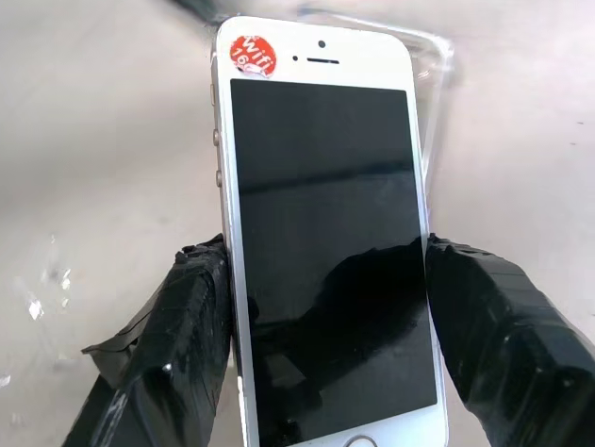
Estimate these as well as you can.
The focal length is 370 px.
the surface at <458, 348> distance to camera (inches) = 3.2
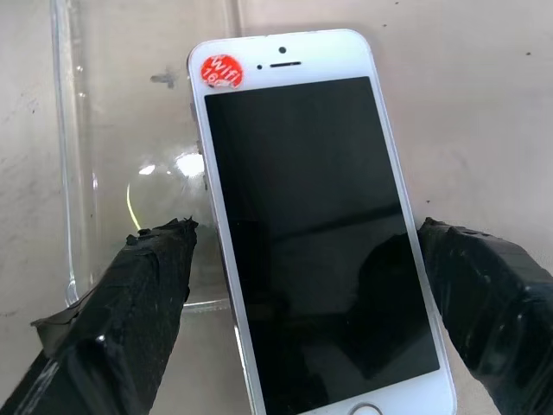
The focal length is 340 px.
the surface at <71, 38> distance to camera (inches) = 4.3
